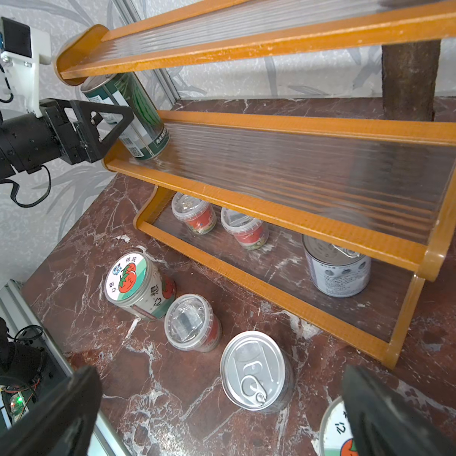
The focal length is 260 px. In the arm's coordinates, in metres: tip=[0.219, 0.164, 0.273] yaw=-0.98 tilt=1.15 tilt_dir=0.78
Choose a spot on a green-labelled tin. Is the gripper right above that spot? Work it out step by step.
Green-labelled tin: pixel (146, 118)
Where the gripper would land: (313, 420)
Error right in the picture ≈ -0.150 m
Error up in the picture ≈ 0.344 m
Picture right, in the arm's axes = (cos(yaw), sin(yaw)) = (cos(-0.98), sin(-0.98)) = (0.557, -0.830)
Picture up, in the arm's axes = (-sin(yaw), cos(yaw)) = (0.830, 0.557)
Move = error right × picture right + error up × picture up = -0.150 × (0.557, -0.830) + 0.344 × (0.830, 0.557) = (0.202, 0.316) m
New position = tip + move = (0.219, 0.164) + (0.202, 0.316) = (0.421, 0.480) m
Distance to move = √(0.202² + 0.316²) = 0.375 m
Lined up (within 0.02 m)? 0.375 ≥ 0.02, so no
